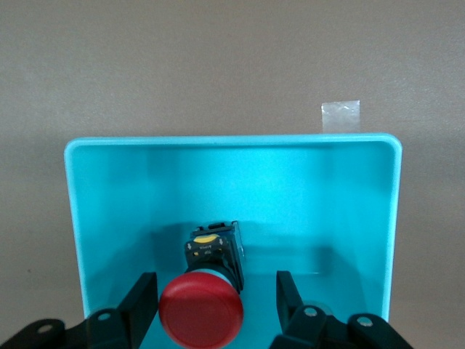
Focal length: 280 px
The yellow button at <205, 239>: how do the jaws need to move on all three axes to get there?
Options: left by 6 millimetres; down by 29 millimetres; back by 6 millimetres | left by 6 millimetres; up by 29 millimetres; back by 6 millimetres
left by 6 millimetres; up by 29 millimetres; back by 6 millimetres

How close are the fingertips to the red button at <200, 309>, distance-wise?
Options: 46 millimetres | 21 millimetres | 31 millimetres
46 millimetres

